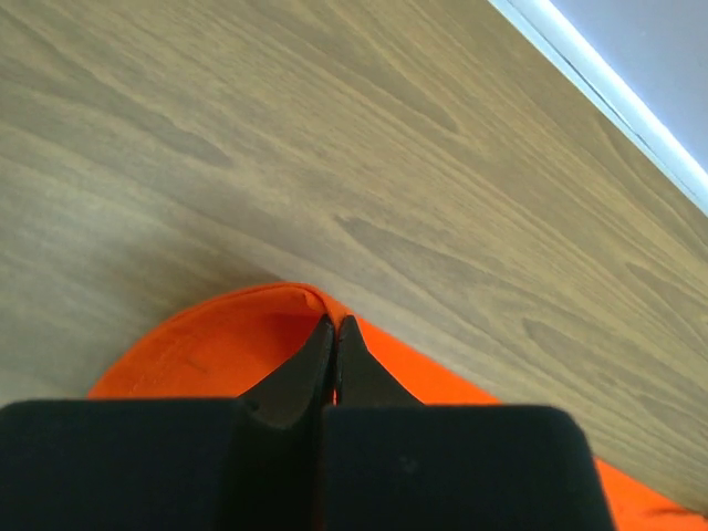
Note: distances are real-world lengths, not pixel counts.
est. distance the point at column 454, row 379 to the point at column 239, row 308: 11.5 centimetres
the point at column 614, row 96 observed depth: 26.6 centimetres
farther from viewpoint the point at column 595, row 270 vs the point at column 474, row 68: the point at column 595, row 270
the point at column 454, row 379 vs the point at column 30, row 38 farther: the point at column 454, row 379
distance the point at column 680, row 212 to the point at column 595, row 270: 9.3 centimetres
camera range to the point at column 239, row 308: 17.4 centimetres
